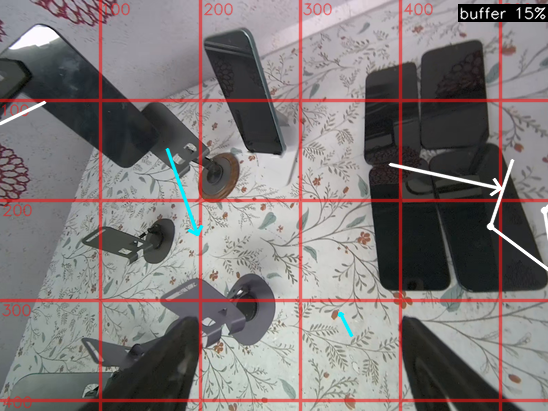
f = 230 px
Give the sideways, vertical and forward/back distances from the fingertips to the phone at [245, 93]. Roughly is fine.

66 millimetres to the left, 69 millimetres up, 254 millimetres forward

